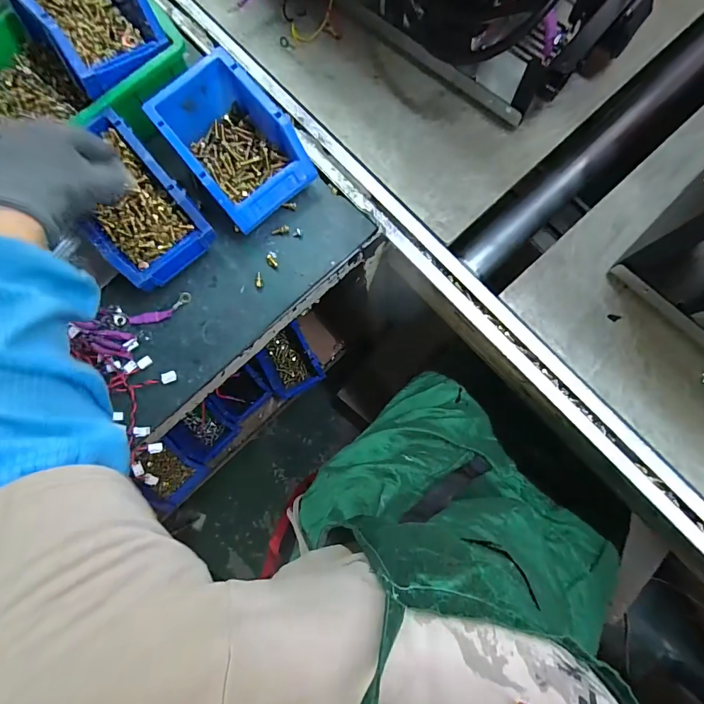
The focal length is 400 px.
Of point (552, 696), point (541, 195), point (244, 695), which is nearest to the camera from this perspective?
point (244, 695)

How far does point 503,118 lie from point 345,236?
0.233 meters

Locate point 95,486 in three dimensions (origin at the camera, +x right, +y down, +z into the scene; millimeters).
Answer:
(-144, 76, 224)

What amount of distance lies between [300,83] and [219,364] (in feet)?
1.217

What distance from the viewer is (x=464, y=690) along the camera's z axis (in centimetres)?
19.3

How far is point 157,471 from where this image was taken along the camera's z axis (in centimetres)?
77.8

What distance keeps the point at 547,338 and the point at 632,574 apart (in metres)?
0.805

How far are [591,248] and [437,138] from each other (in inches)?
8.69

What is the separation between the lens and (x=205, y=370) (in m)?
0.446

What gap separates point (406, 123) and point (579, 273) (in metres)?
0.273

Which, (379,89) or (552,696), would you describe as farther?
(379,89)

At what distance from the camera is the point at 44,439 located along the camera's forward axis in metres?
0.253

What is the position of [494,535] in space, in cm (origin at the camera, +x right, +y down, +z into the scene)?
(15.7, 20.1, 43.9)

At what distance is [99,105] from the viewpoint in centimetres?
42.0

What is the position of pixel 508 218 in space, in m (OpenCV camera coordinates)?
(0.190, -0.162, 0.483)

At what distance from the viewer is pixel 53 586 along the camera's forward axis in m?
0.178

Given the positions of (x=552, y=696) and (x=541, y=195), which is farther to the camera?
(x=541, y=195)

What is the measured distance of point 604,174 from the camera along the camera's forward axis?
1.559ft

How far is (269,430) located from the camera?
3.838 feet

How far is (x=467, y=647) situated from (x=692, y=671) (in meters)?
1.200

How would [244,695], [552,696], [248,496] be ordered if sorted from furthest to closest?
[248,496], [552,696], [244,695]

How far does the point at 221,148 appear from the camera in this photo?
47.1cm

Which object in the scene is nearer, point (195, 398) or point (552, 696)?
point (552, 696)
